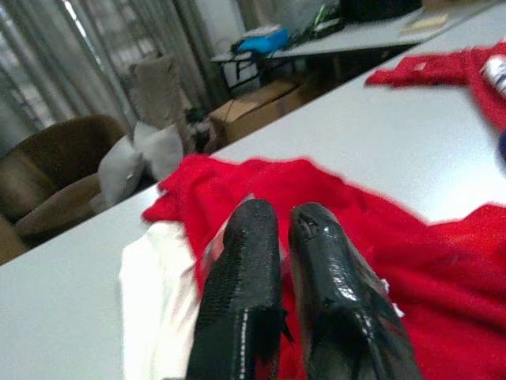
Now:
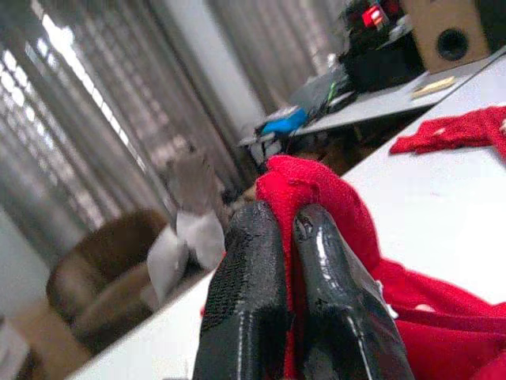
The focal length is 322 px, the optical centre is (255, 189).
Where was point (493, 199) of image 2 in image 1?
[457, 136]
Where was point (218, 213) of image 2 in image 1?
[180, 129]
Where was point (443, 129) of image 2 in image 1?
[424, 65]
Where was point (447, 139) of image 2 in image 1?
[426, 75]
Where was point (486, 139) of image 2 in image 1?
[464, 79]
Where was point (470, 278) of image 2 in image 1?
[417, 205]
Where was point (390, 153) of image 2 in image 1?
[366, 84]
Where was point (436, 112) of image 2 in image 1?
[421, 49]
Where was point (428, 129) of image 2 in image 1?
[409, 64]
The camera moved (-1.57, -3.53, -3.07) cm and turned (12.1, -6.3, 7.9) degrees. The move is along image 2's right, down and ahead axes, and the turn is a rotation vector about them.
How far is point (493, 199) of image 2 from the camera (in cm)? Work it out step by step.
Match in image 1: (457, 136)
Lens distortion: small
With the camera's turn undone = (457, 136) rotated by (-12.1, 6.3, -7.9) degrees = (500, 172)
Disparity in y = 172 - 199 = -27 px
Pixels from centre = 172 - 189 = -17 px
Depth = (focal length · move down - pixels from centre · move ahead) / disparity = (322 · (-3.53) - (-17) · (-3.07)) / (-27) = (-1136.66 - 52.19) / (-27) = -1188.85 / (-27) = 44.0 cm
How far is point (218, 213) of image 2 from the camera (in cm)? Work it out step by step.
Match in image 1: (180, 129)
Lens distortion: small
With the camera's turn undone = (180, 129) rotated by (-12.1, 6.3, -7.9) degrees = (215, 206)
Disparity in y = 206 - 213 = -7 px, too small to triangulate
Depth ≈ 138.1 cm
